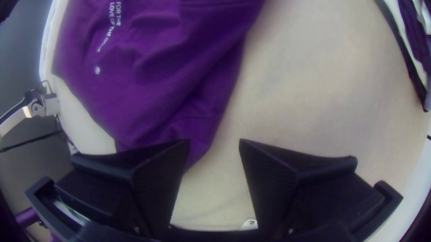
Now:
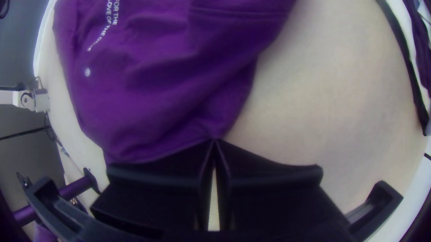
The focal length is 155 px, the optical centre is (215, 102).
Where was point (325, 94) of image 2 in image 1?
[311, 69]
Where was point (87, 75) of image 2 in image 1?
[97, 72]
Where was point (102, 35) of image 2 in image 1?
[108, 36]
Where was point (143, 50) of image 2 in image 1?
[146, 45]
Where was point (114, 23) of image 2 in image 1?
[118, 24]
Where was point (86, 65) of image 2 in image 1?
[96, 64]
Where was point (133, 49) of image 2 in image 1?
[137, 45]
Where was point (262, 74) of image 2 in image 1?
[250, 55]
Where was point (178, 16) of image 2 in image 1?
[173, 13]
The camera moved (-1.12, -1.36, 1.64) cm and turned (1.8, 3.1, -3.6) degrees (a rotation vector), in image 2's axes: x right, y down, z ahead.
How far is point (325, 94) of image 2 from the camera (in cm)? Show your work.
Match in image 1: (311, 69)
Lens distortion: too large to triangulate
Depth ~ 10.5 cm
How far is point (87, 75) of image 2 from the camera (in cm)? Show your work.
Match in image 1: (97, 72)
Lens distortion: too large to triangulate
Depth ~ 13.7 cm
